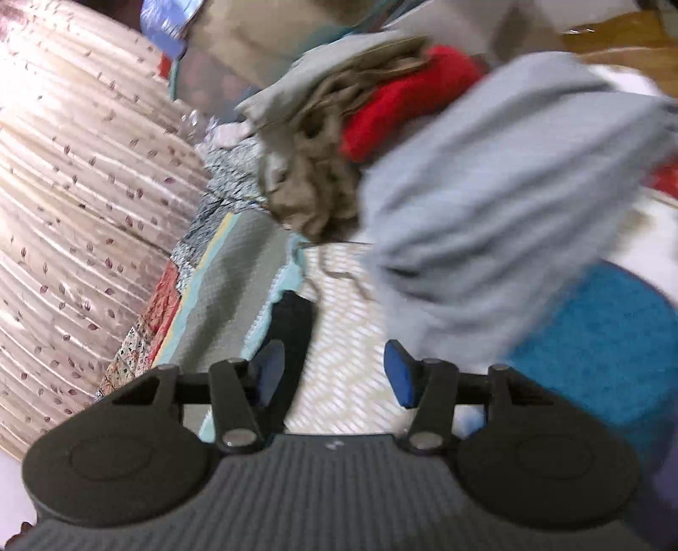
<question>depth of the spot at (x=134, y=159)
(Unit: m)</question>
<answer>It's 1.129 m away.</answer>
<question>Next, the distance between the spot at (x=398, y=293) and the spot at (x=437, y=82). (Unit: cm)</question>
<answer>I'd say 21.1 cm.</answer>
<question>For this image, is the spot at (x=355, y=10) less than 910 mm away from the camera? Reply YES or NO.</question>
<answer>YES</answer>
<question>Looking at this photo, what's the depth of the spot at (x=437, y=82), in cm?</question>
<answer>Approximately 25.7 cm.</answer>
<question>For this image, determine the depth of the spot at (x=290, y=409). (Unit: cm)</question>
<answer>That's 31.7 cm.</answer>
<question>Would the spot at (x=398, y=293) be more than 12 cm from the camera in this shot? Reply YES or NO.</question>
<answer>YES</answer>
